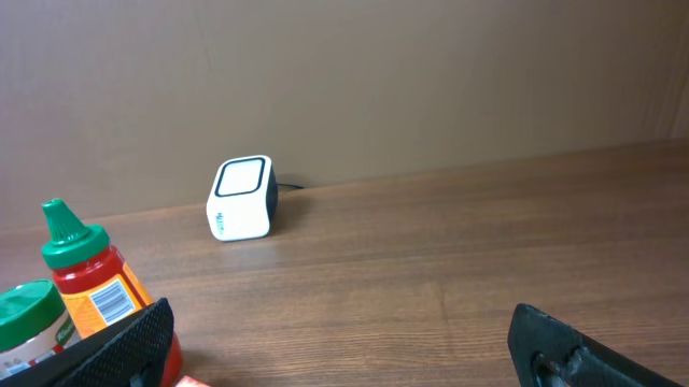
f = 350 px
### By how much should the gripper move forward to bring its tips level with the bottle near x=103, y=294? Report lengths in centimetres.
12.7 centimetres more.

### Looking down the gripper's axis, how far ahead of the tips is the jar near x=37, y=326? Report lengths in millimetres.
143 millimetres in the pointing direction.

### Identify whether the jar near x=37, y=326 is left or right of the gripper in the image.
For the jar near x=37, y=326, it's left.

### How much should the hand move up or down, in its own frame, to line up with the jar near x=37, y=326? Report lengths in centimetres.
In the end effector's frame, the vertical correction needed to align with the jar near x=37, y=326 is 15.1 centimetres down.

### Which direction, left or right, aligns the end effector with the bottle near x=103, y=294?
Left!

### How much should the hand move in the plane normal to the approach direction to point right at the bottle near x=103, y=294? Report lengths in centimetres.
Shift 17.5 centimetres to the left and 10.3 centimetres down.

